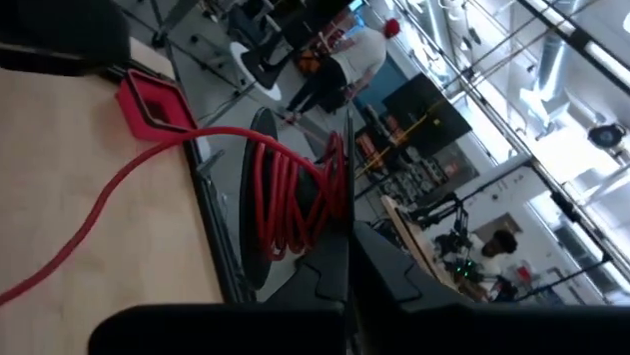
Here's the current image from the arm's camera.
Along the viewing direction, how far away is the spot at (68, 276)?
13.2 in.
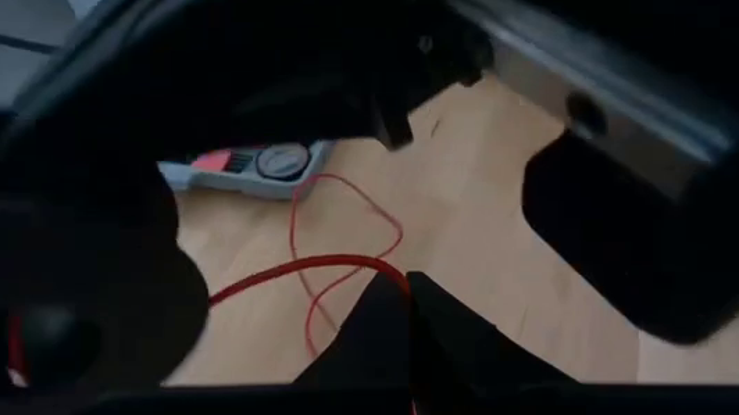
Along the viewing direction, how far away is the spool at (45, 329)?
3.4 in.
